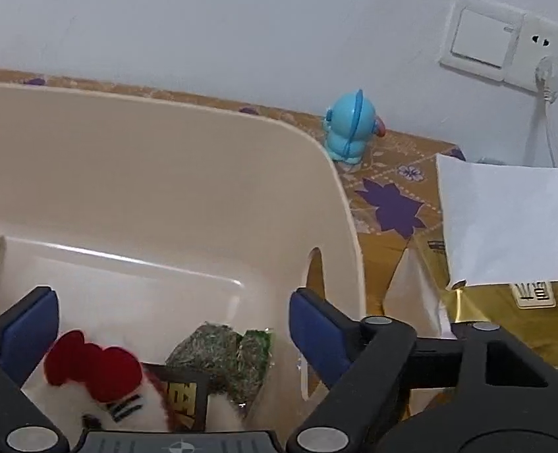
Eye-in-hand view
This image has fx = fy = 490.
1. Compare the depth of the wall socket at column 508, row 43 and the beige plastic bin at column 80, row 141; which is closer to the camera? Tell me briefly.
The beige plastic bin, I think.
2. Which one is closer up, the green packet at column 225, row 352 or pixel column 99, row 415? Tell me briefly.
Should be pixel column 99, row 415.
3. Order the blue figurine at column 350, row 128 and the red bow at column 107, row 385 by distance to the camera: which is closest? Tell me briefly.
That's the red bow.
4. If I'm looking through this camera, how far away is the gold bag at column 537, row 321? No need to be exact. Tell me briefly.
Around 25 cm.
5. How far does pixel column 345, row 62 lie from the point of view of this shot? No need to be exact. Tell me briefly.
It's about 51 cm away.
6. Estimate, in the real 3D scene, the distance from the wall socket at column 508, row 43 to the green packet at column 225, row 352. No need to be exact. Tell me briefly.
Just about 46 cm.
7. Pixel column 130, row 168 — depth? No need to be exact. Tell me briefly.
27 cm or so.
